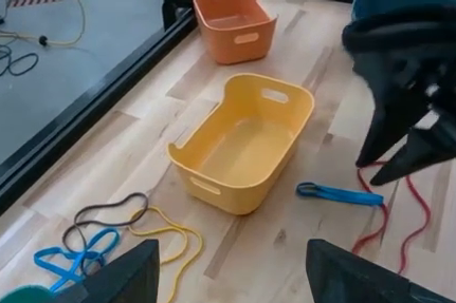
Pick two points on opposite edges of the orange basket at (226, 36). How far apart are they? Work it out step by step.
True span ≈ 9.9 cm
Edge pixels: (201, 32), (273, 32)
Span in the image = 273 − 201 = 72 px
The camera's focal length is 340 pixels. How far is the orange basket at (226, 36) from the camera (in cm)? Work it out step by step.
Distance = focal length × true span ÷ span in the image = 340 × 9.9 ÷ 72 = 46.8 cm
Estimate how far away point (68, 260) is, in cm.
32.8
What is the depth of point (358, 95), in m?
0.44
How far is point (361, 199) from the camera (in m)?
0.34
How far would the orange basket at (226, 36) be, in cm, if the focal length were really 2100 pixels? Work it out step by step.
Distance = focal length × true span ÷ span in the image = 2100 × 9.9 ÷ 72 = 288.8 cm
